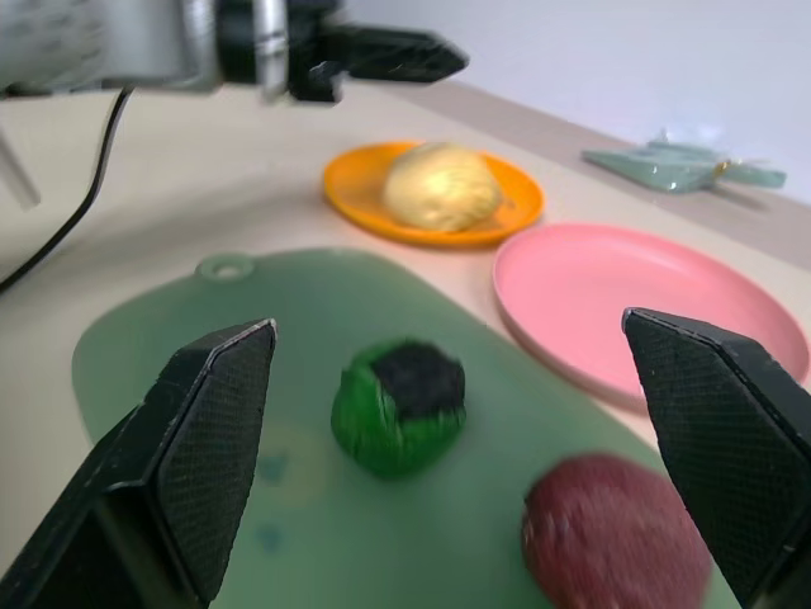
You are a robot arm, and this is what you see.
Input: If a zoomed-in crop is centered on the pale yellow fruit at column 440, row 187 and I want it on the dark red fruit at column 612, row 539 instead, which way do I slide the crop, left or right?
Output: right
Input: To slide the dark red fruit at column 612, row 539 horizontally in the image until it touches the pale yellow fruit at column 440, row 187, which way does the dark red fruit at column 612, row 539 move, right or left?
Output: left
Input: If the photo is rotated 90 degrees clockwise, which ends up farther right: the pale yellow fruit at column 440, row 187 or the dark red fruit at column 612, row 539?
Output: the pale yellow fruit
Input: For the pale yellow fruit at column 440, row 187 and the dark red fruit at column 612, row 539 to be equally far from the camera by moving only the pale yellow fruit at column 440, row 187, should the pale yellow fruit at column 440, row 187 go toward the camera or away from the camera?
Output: toward the camera
